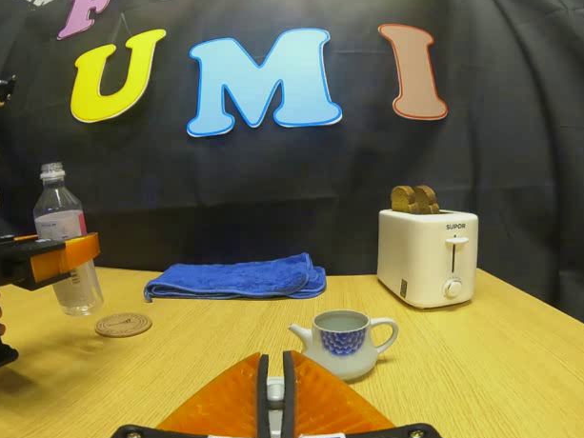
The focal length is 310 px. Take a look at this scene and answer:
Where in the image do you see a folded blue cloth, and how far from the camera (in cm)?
(237, 278), 57.0 cm

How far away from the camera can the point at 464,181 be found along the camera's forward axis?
2.097 ft

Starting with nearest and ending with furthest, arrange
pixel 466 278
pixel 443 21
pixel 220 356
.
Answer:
pixel 220 356
pixel 466 278
pixel 443 21

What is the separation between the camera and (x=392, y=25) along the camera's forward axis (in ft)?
1.989

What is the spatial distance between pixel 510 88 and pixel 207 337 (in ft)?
2.940

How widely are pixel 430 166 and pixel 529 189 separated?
0.862ft

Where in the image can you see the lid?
[274, 391]

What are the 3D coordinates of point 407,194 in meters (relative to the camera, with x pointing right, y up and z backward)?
(0.203, 0.048, -0.507)

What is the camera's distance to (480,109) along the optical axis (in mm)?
616

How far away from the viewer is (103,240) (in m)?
0.690

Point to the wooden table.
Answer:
[518, 388]

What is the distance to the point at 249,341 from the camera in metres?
0.374

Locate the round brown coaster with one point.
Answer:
(123,324)

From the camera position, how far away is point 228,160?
64.9 centimetres

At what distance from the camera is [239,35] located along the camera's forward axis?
62.0 centimetres

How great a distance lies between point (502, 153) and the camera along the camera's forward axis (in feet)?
1.942

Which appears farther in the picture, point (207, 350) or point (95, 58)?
point (95, 58)

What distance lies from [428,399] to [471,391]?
47mm

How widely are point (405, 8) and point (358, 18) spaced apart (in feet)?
0.531

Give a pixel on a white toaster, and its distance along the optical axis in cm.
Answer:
(428, 254), 41.8 cm

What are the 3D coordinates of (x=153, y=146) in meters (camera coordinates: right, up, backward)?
(-0.324, 0.197, -0.649)

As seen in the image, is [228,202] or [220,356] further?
[228,202]

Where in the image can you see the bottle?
[60, 216]
